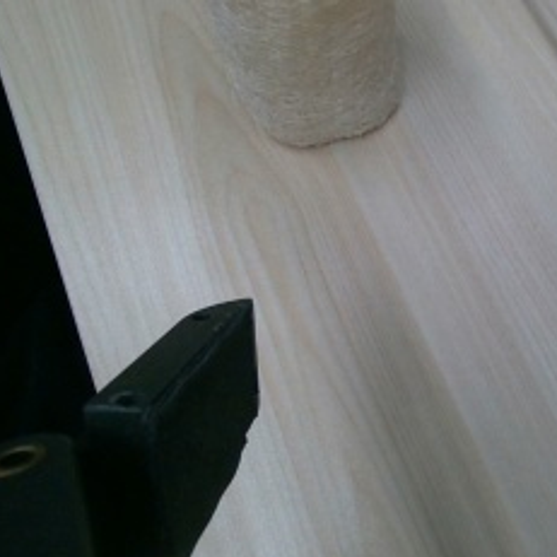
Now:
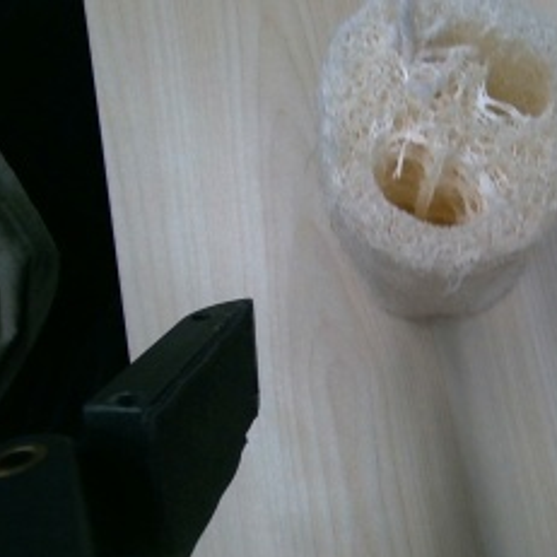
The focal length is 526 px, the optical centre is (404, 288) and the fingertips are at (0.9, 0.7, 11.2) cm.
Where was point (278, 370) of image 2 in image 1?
[198, 218]
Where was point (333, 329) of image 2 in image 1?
[243, 173]
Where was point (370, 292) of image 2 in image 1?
[271, 132]
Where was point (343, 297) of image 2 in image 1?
[248, 146]
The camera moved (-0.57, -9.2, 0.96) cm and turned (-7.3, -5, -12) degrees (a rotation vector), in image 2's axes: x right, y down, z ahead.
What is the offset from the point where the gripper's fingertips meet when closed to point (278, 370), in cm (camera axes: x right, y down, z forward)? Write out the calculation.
In image 1: (198, 218)
Lens distortion: small
Without the rotation = (198, 218) rotated by (7.3, 5, 12) degrees = (270, 115)
Disparity in y = 115 - 370 = -255 px
Pixels from centre = 115 - 288 = -173 px
Depth = (focal length * move down - pixels from centre * move ahead) / disparity = (526 * (-9.2) - (-173) * 0.96) / (-255) = (-4839.2 - (-166.08)) / (-255) = -4673.12 / (-255) = 18.3 cm
Right of the camera = (x - centre x) * depth / focal length = (278 - 404) * 18.3 / 526 = -4.4 cm
Down from the camera = (y - centre y) * depth / focal length = (370 - 288) * 18.3 / 526 = 2.9 cm
From the fingertips = (right, down, depth) - fingertips = (-4.4, 2.9, 18.3) - (0.9, 0.7, 11.2) = (-5.3, 2.2, 7.1) cm
Between the fingers? no
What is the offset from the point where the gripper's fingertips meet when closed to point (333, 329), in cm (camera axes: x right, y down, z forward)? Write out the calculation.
In image 1: (243, 173)
Lens distortion: small
Without the rotation = (243, 173) rotated by (7.3, 5, 12) degrees = (321, 77)
Disparity in y = 77 - 329 = -252 px
Pixels from centre = 77 - 288 = -211 px
Depth = (focal length * move down - pixels from centre * move ahead) / disparity = (526 * (-9.2) - (-211) * 0.96) / (-252) = (-4839.2 - (-202.56)) / (-252) = -4636.64 / (-252) = 18.4 cm
Right of the camera = (x - centre x) * depth / focal length = (333 - 404) * 18.4 / 526 = -2.5 cm
Down from the camera = (y - centre y) * depth / focal length = (329 - 288) * 18.4 / 526 = 1.4 cm
From the fingertips = (right, down, depth) - fingertips = (-2.5, 1.4, 18.4) - (0.9, 0.7, 11.2) = (-3.4, 0.7, 7.2) cm
Between the fingers? no
